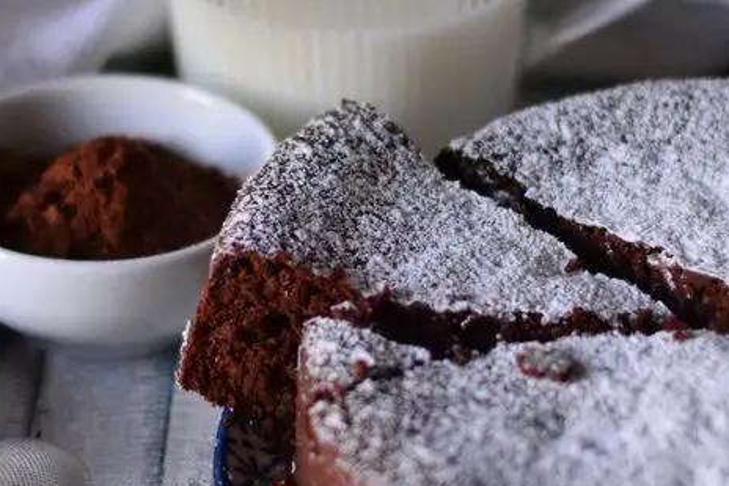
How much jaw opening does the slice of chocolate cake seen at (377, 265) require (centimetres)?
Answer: Just about 7 cm.
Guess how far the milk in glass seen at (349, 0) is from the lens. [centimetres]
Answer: Depth: 72 cm.
